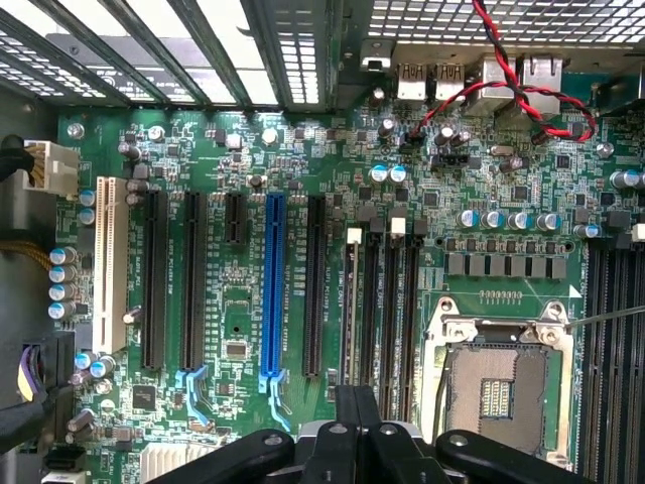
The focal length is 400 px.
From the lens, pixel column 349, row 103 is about 20.3 cm away.
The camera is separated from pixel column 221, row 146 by 20.4 cm.
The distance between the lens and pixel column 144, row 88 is 18.0 cm.
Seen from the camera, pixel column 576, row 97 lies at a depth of 19.5 cm.
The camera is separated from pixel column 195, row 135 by 20.4 cm.
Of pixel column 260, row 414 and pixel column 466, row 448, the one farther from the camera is pixel column 260, row 414.
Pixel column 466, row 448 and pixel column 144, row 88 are 18.7 cm apart.
